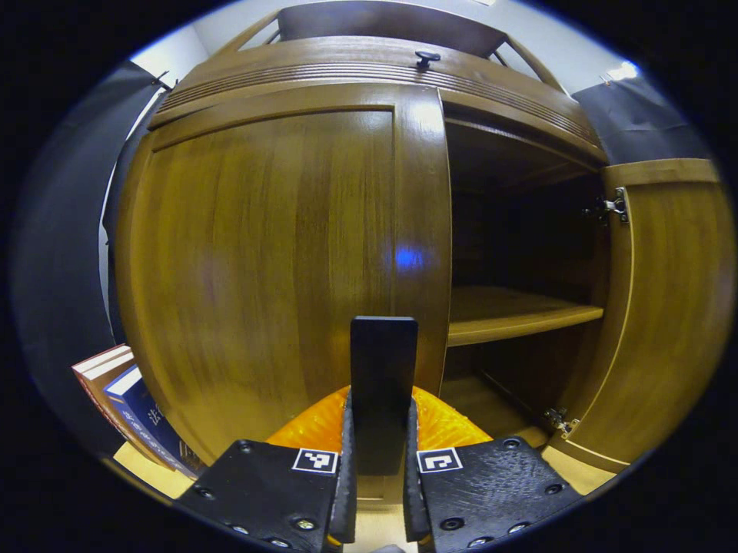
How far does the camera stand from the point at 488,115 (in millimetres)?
157

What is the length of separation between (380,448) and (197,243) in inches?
7.89

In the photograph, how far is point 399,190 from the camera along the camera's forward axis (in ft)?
0.464

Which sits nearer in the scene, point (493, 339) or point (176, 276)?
point (176, 276)

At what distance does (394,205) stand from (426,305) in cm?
7.2

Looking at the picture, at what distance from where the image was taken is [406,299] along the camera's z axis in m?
0.148

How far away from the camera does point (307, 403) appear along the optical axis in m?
0.154

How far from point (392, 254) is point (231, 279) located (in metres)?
0.107

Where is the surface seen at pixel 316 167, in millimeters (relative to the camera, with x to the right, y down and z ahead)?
(-34, -78, 139)

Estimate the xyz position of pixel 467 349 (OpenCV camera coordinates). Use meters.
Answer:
(0.239, 0.203, 0.545)

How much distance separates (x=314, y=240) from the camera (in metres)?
0.145

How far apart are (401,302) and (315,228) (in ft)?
0.241

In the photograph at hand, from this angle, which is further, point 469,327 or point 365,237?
point 469,327

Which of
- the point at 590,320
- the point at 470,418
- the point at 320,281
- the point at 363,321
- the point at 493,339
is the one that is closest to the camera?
the point at 363,321

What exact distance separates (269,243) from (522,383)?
47.9 centimetres

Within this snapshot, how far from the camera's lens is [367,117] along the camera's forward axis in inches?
5.16

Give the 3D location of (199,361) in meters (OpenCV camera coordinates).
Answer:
(-0.137, 0.076, 0.152)

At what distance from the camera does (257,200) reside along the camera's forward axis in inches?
5.56

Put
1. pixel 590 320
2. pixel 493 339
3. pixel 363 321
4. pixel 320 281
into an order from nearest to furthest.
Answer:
pixel 363 321 < pixel 320 281 < pixel 493 339 < pixel 590 320

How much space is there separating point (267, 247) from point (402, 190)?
93 millimetres

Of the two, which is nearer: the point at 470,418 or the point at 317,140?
the point at 317,140

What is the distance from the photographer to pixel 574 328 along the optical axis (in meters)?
0.248

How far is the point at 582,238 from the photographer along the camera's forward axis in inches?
9.31
